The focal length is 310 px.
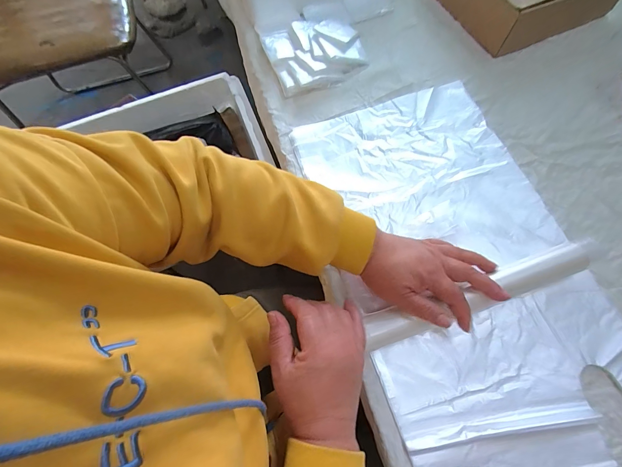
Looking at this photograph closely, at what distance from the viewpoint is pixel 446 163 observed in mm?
465

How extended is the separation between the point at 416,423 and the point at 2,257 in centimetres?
38.2

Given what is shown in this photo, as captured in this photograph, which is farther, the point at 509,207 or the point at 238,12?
the point at 238,12

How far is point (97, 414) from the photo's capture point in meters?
0.161

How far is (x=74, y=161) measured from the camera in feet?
0.705

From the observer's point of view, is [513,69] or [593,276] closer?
[593,276]

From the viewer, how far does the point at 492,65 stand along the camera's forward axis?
1.766 feet

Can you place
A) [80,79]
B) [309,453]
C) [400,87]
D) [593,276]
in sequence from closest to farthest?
1. [309,453]
2. [593,276]
3. [400,87]
4. [80,79]

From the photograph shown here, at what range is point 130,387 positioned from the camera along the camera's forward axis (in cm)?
17.9

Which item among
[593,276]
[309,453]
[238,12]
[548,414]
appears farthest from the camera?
[238,12]

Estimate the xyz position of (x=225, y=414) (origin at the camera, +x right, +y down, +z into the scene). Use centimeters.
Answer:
(-6.5, 13.7, 23.7)

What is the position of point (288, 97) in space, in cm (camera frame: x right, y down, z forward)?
(-3.9, -23.3, 53.1)

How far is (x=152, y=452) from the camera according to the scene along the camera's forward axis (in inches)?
7.27

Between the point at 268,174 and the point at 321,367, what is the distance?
19.8 cm

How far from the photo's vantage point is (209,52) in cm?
145.3

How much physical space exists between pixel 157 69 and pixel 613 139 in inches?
61.82

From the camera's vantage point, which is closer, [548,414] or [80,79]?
[548,414]

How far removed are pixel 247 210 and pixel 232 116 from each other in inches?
18.22

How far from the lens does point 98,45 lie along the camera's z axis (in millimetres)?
873

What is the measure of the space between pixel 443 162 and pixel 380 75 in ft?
0.657

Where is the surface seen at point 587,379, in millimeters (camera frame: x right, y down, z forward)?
(319, 168, 359)

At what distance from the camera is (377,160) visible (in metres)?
0.478

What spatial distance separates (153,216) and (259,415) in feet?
0.640
